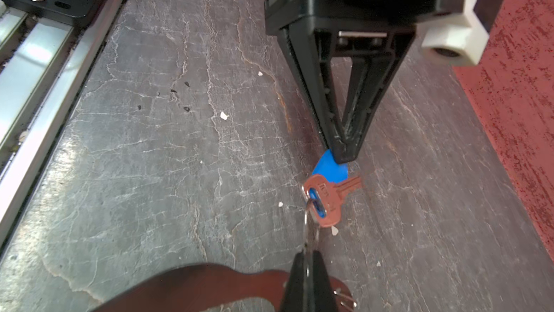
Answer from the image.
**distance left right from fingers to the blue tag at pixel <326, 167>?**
14mm to the right

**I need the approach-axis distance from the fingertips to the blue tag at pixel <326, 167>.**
65mm

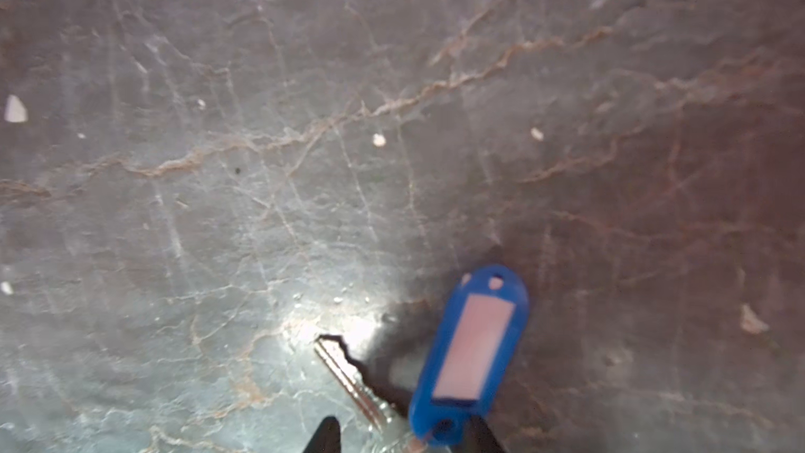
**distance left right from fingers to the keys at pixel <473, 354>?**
19mm to the right

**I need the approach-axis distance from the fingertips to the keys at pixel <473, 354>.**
7mm

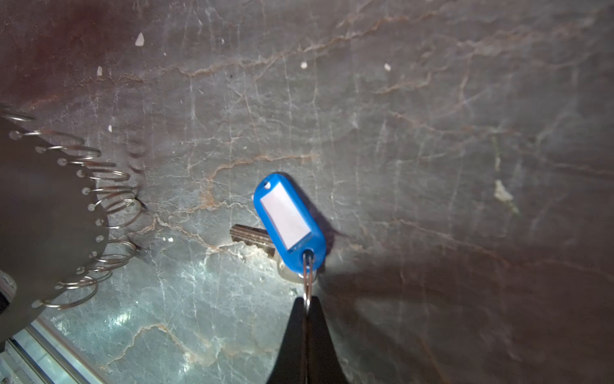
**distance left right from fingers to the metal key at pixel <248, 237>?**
30mm to the left

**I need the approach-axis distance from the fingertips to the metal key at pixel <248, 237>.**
30mm

